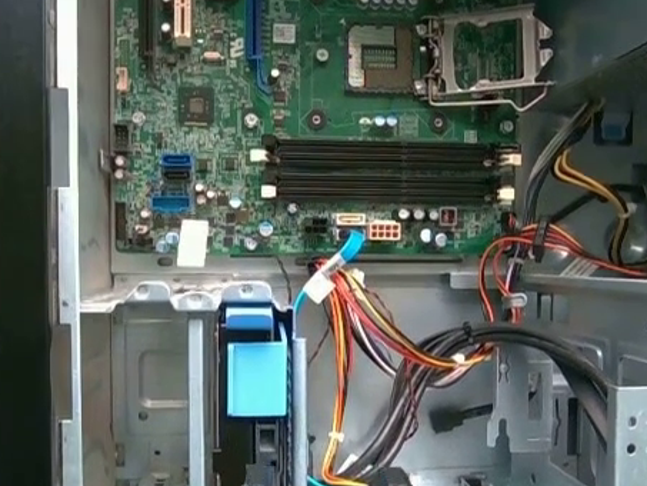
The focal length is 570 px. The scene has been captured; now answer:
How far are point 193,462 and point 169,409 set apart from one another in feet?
0.511

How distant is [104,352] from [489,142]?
0.265 meters

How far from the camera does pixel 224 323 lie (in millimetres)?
198

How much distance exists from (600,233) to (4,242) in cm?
35.2

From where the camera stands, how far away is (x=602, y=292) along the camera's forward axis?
0.276 metres

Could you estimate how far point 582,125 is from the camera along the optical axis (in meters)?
0.351

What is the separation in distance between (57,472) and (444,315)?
0.256 meters

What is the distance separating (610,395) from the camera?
0.215 meters

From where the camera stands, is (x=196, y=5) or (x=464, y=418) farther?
(x=464, y=418)

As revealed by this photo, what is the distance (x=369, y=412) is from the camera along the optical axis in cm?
36.3

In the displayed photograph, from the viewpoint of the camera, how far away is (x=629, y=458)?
21.1cm

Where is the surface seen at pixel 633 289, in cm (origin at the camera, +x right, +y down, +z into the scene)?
(13.1, 2.0, 24.6)

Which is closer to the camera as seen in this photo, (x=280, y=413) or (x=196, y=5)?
(x=280, y=413)

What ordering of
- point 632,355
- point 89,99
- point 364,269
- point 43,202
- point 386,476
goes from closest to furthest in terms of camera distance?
point 386,476 < point 43,202 < point 632,355 < point 89,99 < point 364,269

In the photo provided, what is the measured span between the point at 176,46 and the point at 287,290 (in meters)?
0.160

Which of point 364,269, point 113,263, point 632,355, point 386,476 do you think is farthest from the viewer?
point 364,269

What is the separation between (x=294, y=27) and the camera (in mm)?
344

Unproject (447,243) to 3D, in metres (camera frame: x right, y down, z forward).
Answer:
(0.076, 0.001, 0.355)

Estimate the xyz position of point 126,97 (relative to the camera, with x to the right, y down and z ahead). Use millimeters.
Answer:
(-116, -85, 328)

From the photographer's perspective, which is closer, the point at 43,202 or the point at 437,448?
the point at 43,202

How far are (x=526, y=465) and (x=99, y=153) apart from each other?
1.015ft

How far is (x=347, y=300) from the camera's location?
290 millimetres

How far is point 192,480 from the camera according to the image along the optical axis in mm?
196
